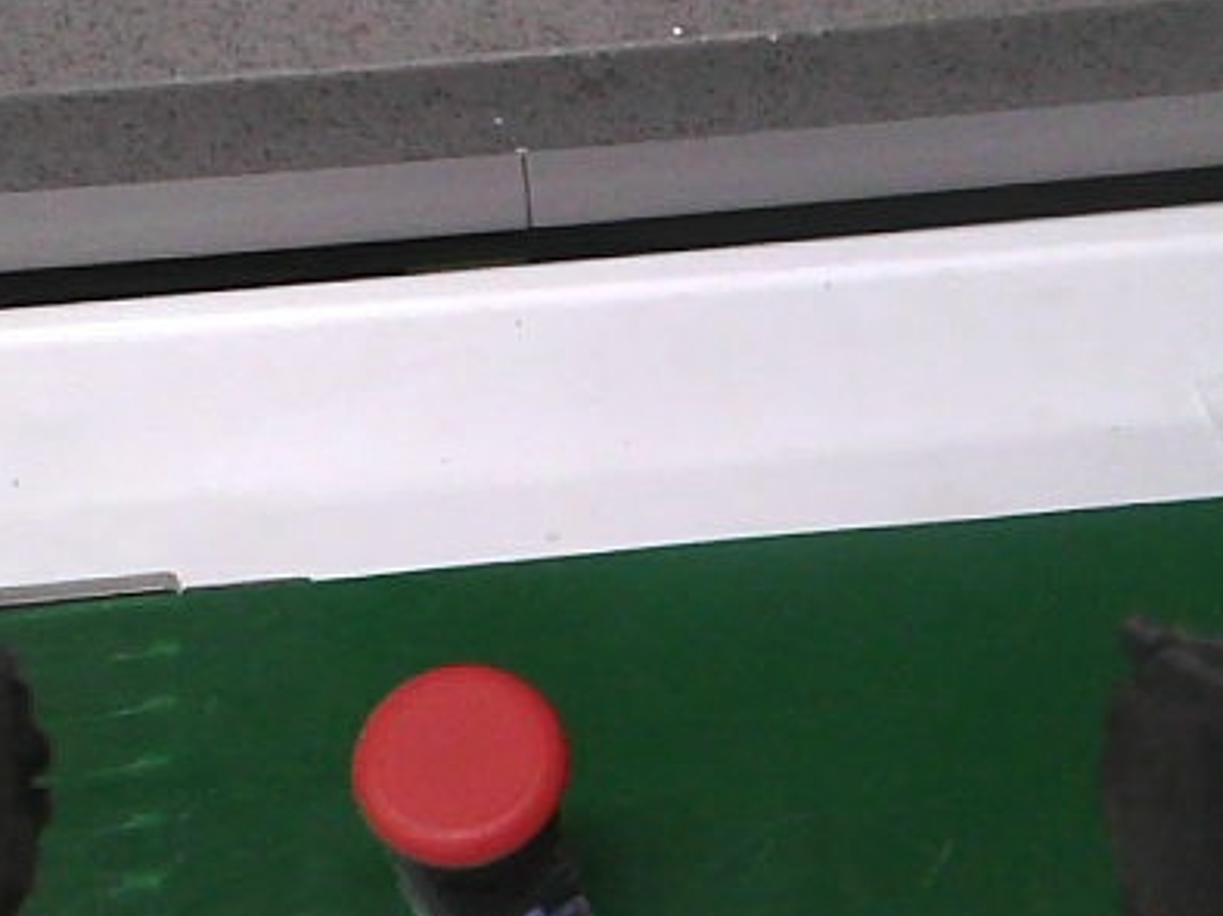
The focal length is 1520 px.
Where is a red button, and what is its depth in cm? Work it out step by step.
Position in the image: (464, 759)
Edges: (355, 766), (566, 766)
Size in pixels = 566 - 355 = 211 px
True size: about 3.8 cm
Distance from the camera = focal length * true size / size in pixels = 1520 * 3.8 / 211 = 27.4 cm
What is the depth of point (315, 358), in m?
0.518
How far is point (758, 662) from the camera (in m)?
0.361
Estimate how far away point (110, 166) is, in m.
0.490
